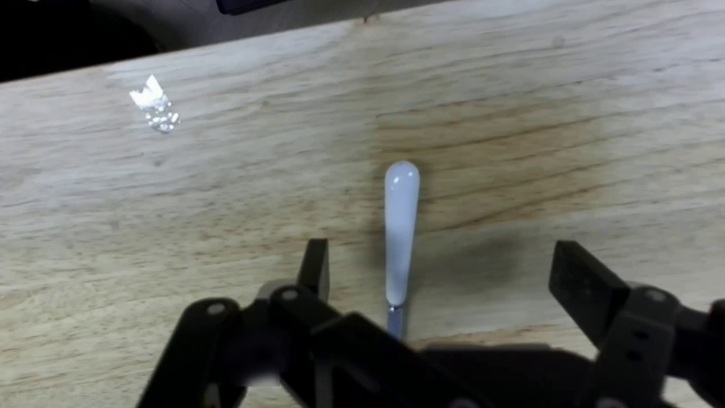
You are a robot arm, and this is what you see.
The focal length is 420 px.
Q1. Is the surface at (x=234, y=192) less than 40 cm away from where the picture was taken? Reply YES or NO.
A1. YES

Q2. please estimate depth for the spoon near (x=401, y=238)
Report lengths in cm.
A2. 17.1 cm

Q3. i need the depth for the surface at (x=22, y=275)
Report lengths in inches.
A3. 7.3 in

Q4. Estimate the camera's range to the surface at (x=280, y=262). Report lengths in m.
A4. 0.181 m

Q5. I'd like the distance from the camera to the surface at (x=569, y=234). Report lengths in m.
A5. 0.174 m

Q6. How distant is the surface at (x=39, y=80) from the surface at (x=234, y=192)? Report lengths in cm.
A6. 8.5 cm

